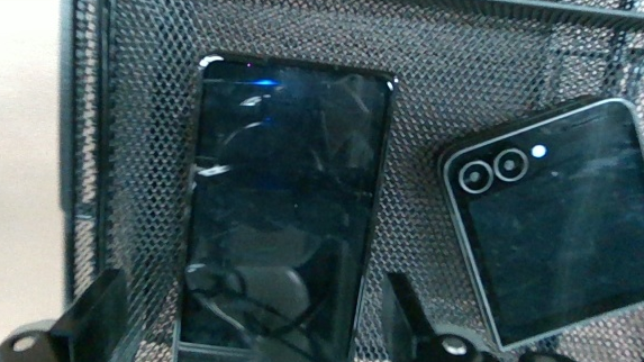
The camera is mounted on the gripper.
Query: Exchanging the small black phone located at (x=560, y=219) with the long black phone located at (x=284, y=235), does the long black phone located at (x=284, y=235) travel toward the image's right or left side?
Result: right
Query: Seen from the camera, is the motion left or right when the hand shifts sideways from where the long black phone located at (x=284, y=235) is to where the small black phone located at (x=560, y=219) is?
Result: right
